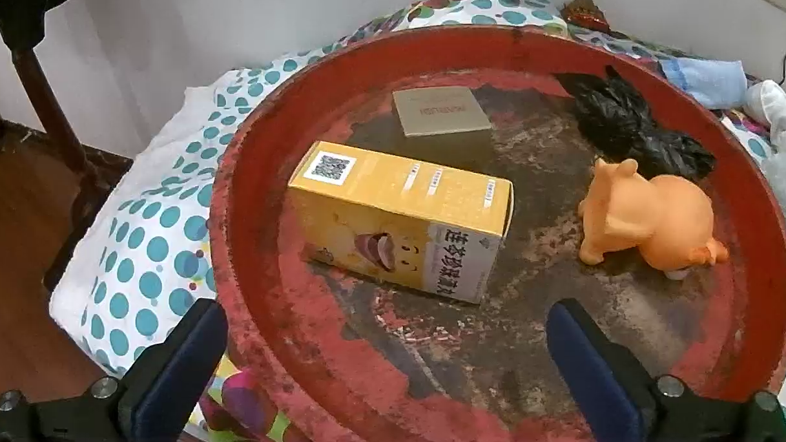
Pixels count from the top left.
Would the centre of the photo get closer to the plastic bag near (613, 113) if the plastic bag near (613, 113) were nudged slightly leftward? yes
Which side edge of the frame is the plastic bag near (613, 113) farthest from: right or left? left
